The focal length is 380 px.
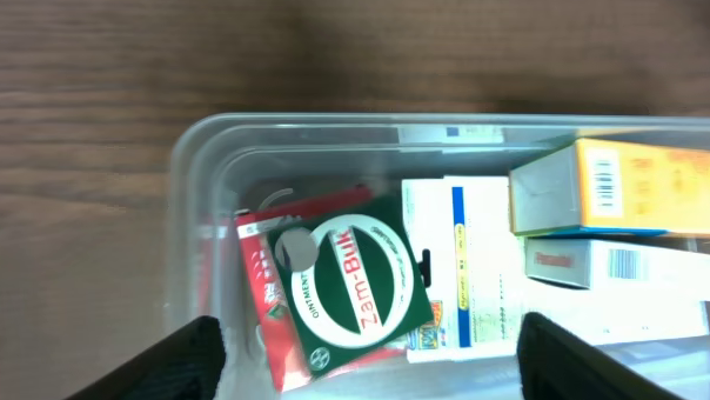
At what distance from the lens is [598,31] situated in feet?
0.92

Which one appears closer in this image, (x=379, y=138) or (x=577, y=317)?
(x=379, y=138)

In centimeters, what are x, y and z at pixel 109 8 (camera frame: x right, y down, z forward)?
(-13.9, -10.8, 21.6)

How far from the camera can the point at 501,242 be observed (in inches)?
8.47

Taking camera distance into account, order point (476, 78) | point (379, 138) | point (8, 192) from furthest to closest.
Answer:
point (476, 78), point (8, 192), point (379, 138)

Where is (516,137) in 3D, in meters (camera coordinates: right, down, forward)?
(0.074, -0.029, 0.172)

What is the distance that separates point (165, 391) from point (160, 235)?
6.27 inches

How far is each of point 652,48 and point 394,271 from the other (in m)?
0.28

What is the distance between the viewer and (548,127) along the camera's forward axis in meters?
0.16

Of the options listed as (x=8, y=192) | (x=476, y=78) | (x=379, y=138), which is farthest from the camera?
(x=476, y=78)

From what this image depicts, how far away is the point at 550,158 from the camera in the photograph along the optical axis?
18.3 cm

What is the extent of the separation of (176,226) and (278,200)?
2.29 inches

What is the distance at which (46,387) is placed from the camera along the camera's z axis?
19.7 centimetres

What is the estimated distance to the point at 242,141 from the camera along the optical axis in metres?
0.14

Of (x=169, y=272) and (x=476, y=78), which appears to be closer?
(x=169, y=272)

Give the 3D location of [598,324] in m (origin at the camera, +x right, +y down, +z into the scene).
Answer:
(0.144, 0.073, 0.221)

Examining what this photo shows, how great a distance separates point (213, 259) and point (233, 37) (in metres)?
0.13

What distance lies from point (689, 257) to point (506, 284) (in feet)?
0.28

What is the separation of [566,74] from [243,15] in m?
0.22

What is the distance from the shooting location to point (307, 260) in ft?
0.56

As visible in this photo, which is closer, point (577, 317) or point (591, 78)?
point (577, 317)

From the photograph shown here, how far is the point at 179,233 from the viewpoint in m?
0.21

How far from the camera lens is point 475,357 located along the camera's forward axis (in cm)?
20.9
